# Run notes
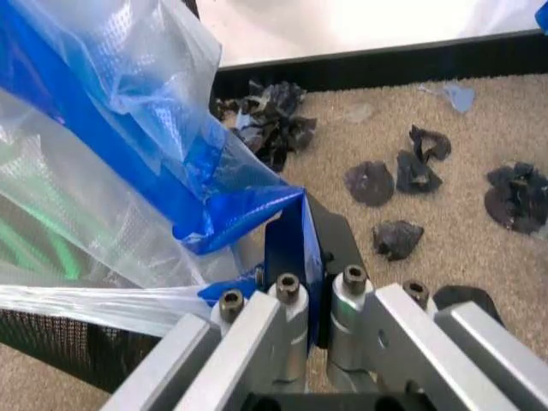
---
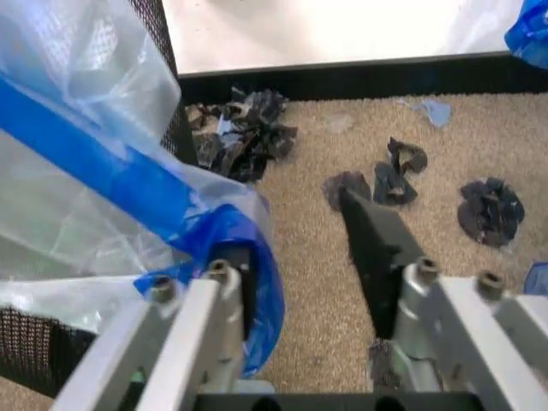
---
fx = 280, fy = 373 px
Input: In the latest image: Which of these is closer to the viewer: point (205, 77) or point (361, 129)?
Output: point (361, 129)
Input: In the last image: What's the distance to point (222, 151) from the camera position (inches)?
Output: approximately 17.2 in
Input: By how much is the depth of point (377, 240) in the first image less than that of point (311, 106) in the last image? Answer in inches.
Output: 6.7 in
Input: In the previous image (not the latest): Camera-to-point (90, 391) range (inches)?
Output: approximately 11.9 in
